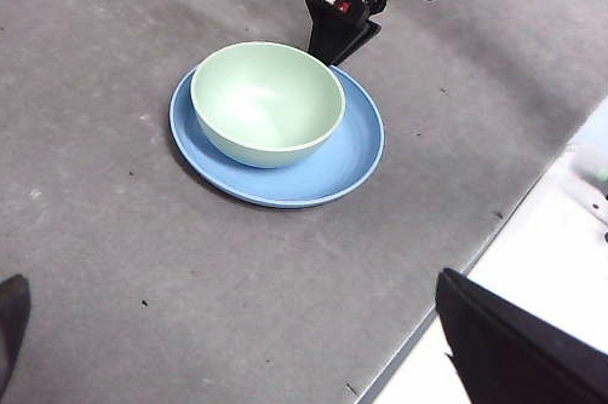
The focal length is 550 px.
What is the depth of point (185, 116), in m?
0.52
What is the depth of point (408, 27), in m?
0.66
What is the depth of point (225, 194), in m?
0.48
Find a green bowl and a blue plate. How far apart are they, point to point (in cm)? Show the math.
Green bowl: pixel (268, 101), depth ≈ 53.8 cm
Blue plate: pixel (340, 166), depth ≈ 50.4 cm
Offset across the image ≈ 9.1 cm
Depth offset = 53.8 − 50.4 = 3.4 cm
Straight-line distance = √(offset across the image² + depth offset²) = √(9.1² + 3.4²) = 9.7 cm
